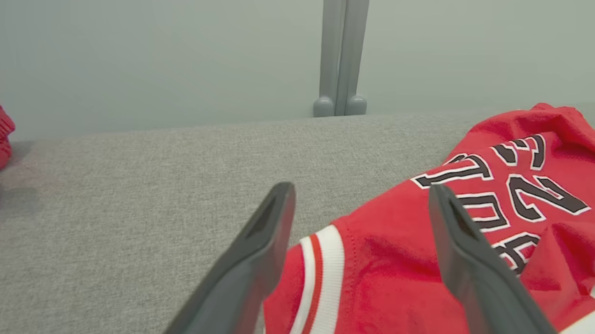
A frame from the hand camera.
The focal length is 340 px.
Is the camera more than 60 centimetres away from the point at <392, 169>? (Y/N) N
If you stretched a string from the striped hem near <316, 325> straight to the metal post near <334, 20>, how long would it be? about 54.0 centimetres
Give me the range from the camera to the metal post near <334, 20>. about 57.3 centimetres
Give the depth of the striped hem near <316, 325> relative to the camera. about 13.4 centimetres
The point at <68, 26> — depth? about 52.4 centimetres
